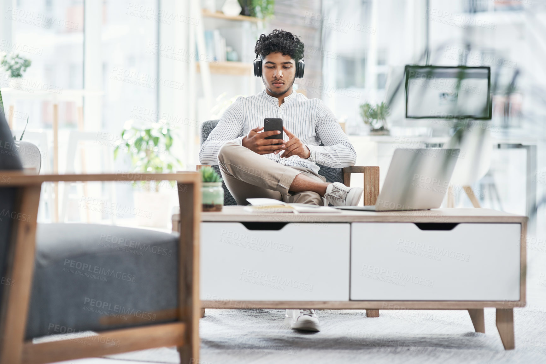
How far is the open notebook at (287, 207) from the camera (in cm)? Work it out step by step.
Opposite edges: (245, 207), (340, 210)
True size ≈ 29.5 cm
Apparent size = √((340 - 245)² + (210 - 207)²) = 95 px
Focal length ≈ 1240 px
Distance from the camera = focal length × true size / apparent size = 1240 × 29.5 / 95 = 385.1 cm
